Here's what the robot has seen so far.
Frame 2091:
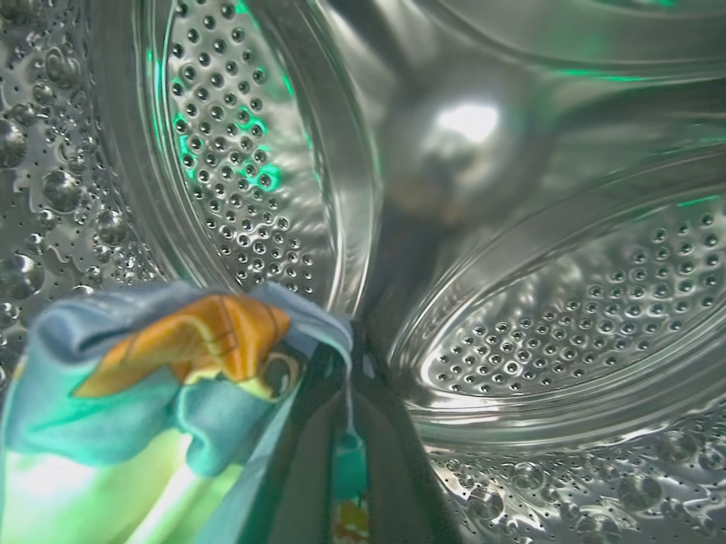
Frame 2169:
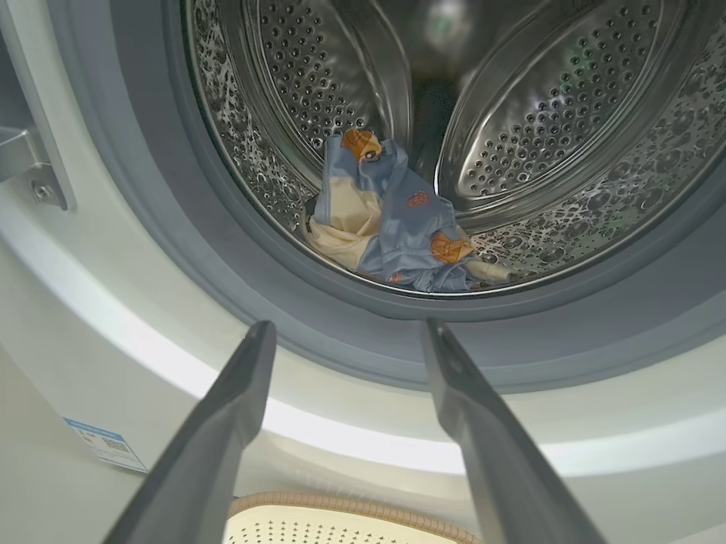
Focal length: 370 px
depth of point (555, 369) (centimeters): 21.2
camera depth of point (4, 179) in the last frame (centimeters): 15.4
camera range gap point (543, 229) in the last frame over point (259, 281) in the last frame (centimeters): 18.2
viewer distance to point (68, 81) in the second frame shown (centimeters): 14.1
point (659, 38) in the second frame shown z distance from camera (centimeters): 32.4
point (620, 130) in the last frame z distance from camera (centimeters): 35.4
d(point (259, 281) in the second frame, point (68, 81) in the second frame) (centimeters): 13.1
